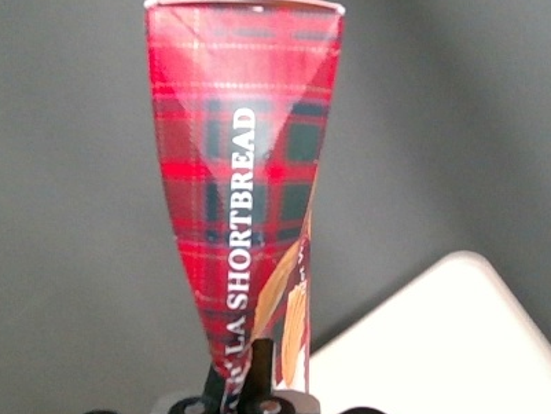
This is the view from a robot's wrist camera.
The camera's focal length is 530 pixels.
Find the distance between the spot at 270,299 and the camera.
approx. 11.6 cm
From the camera, how far is the spot at 217,55?
approx. 9.8 cm
please estimate depth for the spot at 436,176
approx. 53.9 cm
Kindly provide the distance between the spot at 504,153 and the spot at 52,405.
approx. 54.9 cm
I want the one farther from the camera, the spot at 304,85 or the spot at 113,227.
the spot at 113,227
Camera-to-spot at 52,405 range?
approx. 58.6 cm
Does the spot at 504,153 lie beyond 30 cm of the camera? (Y/N)
Y
